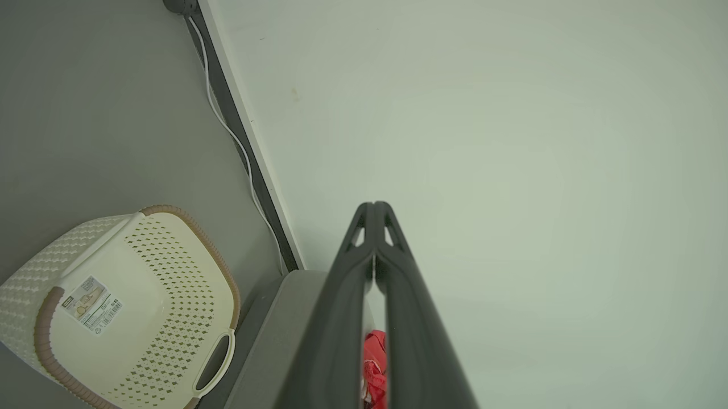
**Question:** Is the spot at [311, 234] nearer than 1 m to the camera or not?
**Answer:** yes

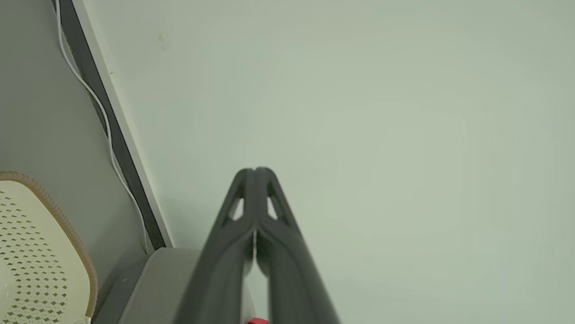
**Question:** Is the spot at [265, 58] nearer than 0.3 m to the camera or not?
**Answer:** no

